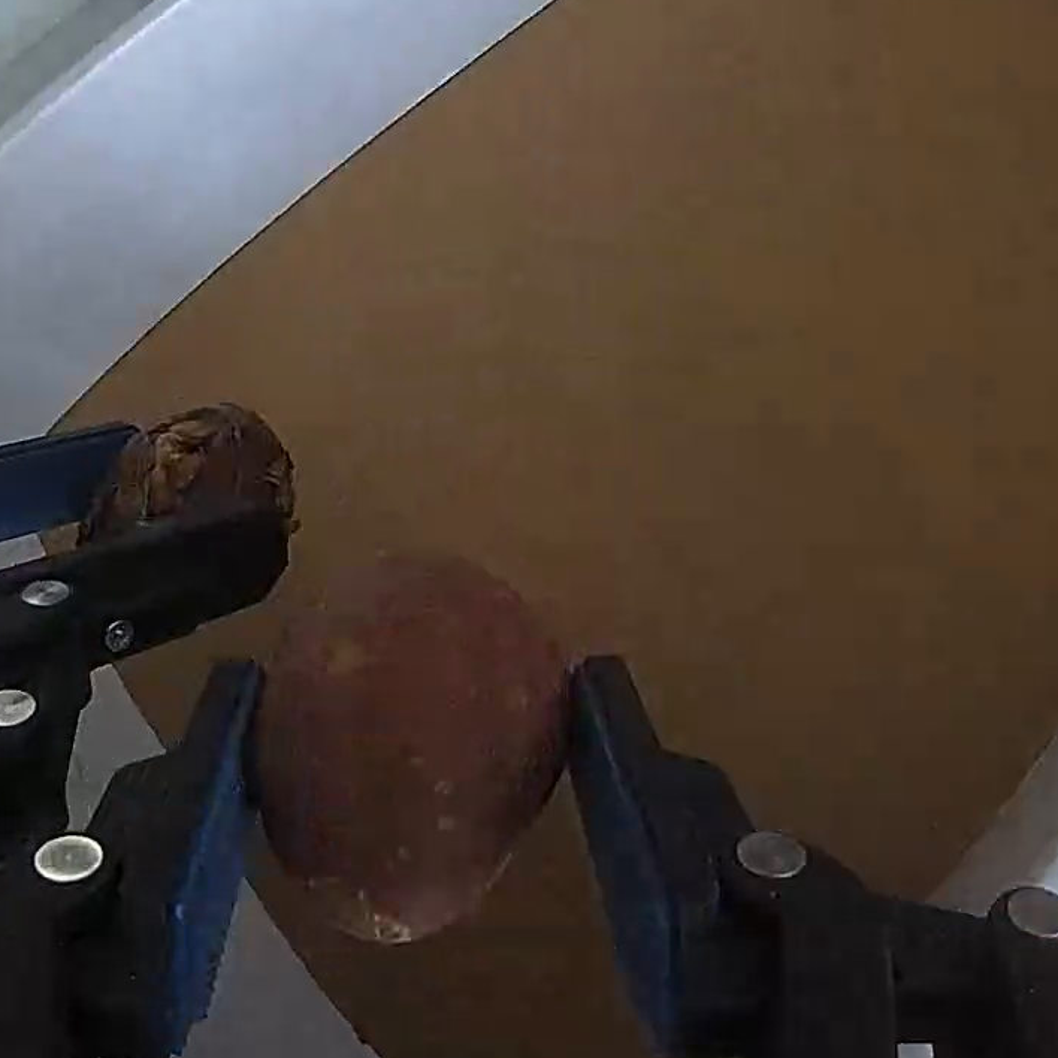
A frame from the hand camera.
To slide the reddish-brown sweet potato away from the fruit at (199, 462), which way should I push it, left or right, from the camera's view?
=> right
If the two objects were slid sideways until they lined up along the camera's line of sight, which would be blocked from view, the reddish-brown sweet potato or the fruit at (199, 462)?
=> the fruit
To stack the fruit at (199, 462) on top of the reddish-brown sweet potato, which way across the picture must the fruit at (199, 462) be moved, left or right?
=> right
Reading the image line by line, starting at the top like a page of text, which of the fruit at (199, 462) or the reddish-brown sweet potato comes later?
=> the reddish-brown sweet potato
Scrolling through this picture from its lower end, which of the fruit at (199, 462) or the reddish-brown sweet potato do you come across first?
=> the reddish-brown sweet potato
